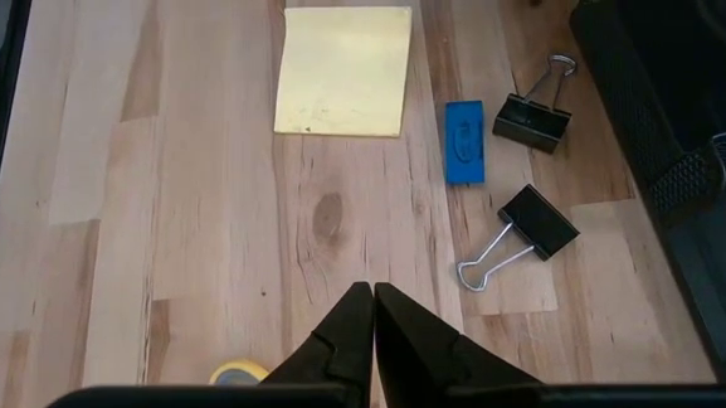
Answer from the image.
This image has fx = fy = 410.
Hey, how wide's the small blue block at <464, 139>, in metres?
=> Side to side, the width of the small blue block at <464, 139> is about 0.020 metres.
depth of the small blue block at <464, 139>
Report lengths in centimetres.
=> The camera is separated from the small blue block at <464, 139> by 21.4 centimetres.
